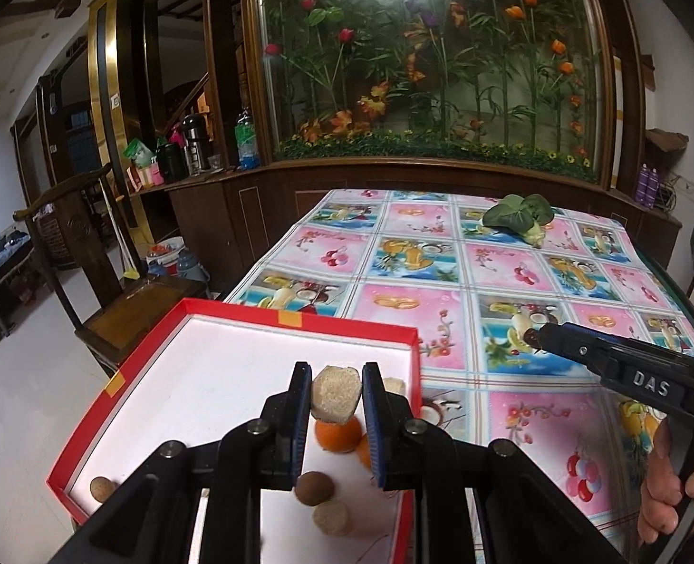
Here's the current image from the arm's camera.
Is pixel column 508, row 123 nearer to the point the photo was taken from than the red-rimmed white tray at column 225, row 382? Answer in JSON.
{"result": false}

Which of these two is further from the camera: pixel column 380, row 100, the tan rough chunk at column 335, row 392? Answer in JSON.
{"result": "pixel column 380, row 100"}

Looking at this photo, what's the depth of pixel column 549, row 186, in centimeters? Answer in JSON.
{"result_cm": 108}

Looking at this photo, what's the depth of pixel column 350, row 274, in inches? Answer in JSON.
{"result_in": 16}

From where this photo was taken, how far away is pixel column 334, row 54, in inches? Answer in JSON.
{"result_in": 43}

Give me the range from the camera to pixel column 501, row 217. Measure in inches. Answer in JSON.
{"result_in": 19}

